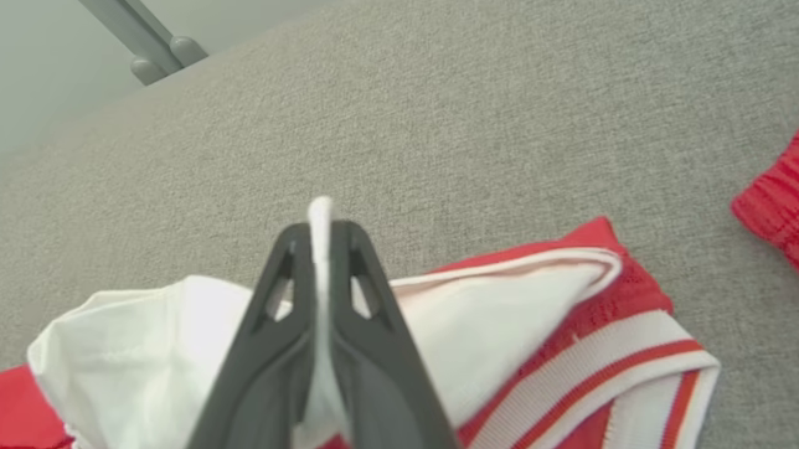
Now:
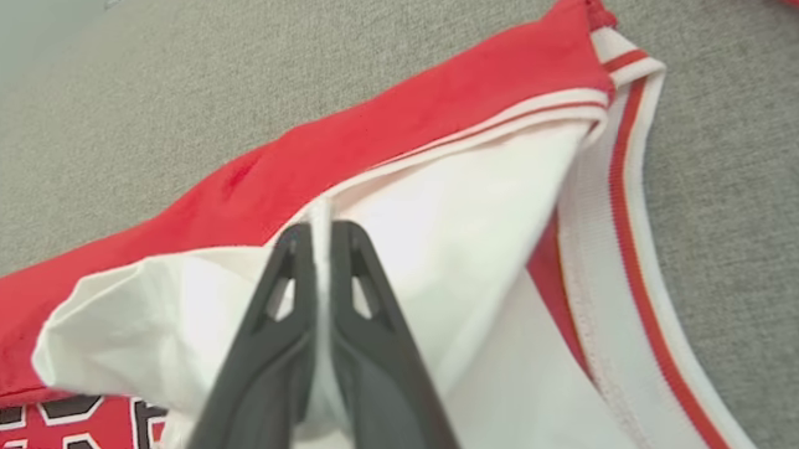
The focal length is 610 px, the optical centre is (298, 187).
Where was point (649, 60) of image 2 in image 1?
[702, 351]
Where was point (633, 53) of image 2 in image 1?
[684, 341]
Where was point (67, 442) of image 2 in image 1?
out of view
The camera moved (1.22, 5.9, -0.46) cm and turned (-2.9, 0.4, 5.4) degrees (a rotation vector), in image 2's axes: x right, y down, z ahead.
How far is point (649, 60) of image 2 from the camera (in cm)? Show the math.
Match in image 1: (702, 351)
Lens distortion: small
Without the rotation = (702, 351) rotated by (2.9, -0.4, -5.4) degrees = (704, 280)
Parallax in y = 280 - 60 = 220 px
Pixels from centre = 280 - 187 = 93 px
Depth = (focal length * move down - pixels from centre * move ahead) / parallax = (610 * 5.9 - 93 * (-0.46)) / 220 = (3599 - (-42.78)) / 220 = 3641.78 / 220 = 16.6 cm
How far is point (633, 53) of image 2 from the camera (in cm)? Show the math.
Match in image 1: (684, 341)
Lens distortion: small
Without the rotation = (684, 341) rotated by (2.9, -0.4, -5.4) degrees = (685, 272)
Parallax in y = 272 - 53 = 219 px
Pixels from centre = 272 - 187 = 85 px
Depth = (focal length * move down - pixels from centre * move ahead) / parallax = (610 * 5.9 - 85 * (-0.46)) / 219 = (3599 - (-39.1)) / 219 = 3638.1 / 219 = 16.6 cm
